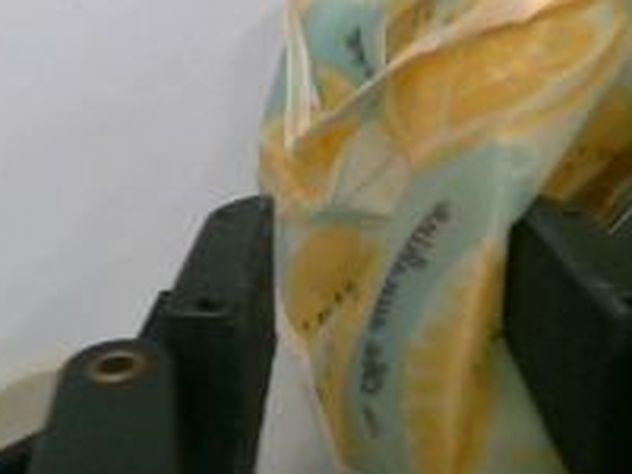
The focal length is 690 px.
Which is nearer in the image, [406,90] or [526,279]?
[526,279]

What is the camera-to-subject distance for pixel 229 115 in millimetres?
208

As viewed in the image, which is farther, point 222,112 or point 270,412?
point 222,112

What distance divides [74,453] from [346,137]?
87 mm

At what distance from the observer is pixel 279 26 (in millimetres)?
221

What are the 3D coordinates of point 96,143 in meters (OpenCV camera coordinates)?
(-0.067, -0.028, 0.208)

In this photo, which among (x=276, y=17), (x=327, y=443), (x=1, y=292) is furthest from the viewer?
(x=276, y=17)

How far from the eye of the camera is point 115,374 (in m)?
0.071

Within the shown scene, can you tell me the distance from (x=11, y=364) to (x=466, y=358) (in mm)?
137

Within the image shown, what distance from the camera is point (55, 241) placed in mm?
195

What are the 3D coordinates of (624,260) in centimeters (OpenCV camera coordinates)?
(3.6, 0.3, 8.0)

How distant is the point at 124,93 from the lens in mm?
215

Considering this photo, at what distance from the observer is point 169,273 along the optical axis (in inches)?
7.35

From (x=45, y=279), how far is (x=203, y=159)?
5.5 cm

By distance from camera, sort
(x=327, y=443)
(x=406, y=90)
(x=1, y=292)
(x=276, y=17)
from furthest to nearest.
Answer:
(x=276, y=17)
(x=1, y=292)
(x=327, y=443)
(x=406, y=90)

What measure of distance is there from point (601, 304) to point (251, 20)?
0.583ft

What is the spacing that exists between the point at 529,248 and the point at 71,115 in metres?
0.167

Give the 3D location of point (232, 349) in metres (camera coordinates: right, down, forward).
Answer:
(-0.009, 0.012, 0.077)

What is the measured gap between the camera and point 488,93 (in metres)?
0.096

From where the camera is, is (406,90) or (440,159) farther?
(406,90)

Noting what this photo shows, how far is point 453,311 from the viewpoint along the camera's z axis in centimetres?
8.9

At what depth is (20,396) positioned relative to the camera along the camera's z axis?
141 mm
